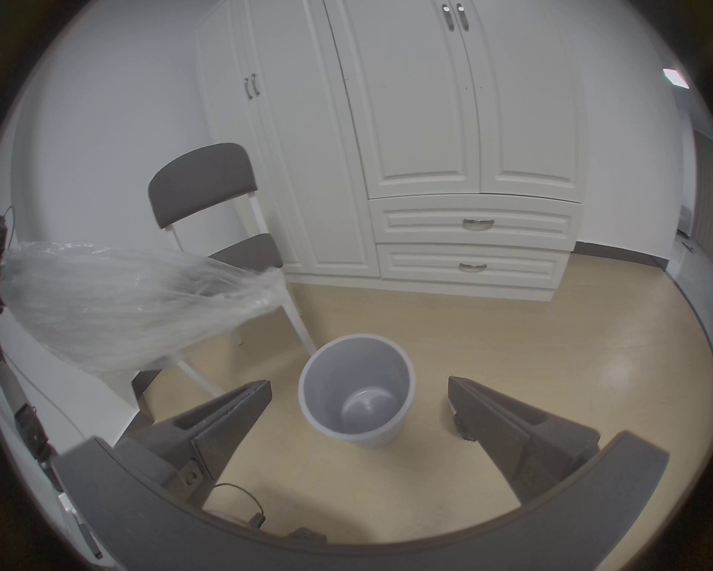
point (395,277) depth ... 87 cm
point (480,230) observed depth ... 59 cm
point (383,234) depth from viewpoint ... 75 cm
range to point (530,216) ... 49 cm
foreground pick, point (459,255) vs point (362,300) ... point (459,255)
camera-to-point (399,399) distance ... 47 cm
